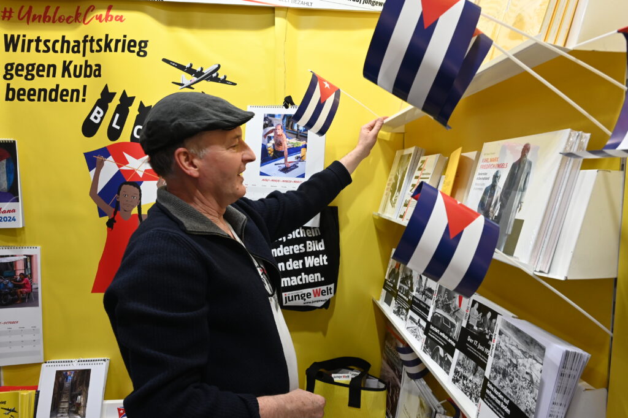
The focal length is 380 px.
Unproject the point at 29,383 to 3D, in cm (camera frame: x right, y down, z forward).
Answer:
(-163, 100, 217)

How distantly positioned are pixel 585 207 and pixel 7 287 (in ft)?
8.80

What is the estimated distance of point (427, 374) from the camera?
189cm

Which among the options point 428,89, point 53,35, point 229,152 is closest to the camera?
point 428,89

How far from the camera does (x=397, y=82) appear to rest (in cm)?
87

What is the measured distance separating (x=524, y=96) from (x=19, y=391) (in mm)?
2808

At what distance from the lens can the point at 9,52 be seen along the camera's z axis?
2041 millimetres

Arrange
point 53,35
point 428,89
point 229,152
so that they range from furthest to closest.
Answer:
point 53,35
point 229,152
point 428,89

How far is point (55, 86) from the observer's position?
2.07m

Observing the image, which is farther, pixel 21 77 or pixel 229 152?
pixel 21 77

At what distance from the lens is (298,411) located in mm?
1093

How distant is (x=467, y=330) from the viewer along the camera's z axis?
1.32 metres

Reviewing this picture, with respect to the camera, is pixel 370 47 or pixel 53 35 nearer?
pixel 370 47

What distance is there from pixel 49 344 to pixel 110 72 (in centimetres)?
158

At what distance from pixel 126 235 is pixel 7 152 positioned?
765 mm

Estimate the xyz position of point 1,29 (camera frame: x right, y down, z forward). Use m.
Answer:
(-1.67, -0.96, 2.03)

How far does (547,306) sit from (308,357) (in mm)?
1473

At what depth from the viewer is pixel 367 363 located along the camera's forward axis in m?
2.23

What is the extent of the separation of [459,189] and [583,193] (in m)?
0.60

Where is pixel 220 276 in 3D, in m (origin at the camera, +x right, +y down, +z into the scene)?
(-0.25, 0.18, 1.03)

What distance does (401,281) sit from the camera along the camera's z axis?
78.3 inches

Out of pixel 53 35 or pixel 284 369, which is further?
pixel 53 35

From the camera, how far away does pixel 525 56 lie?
1.05 metres
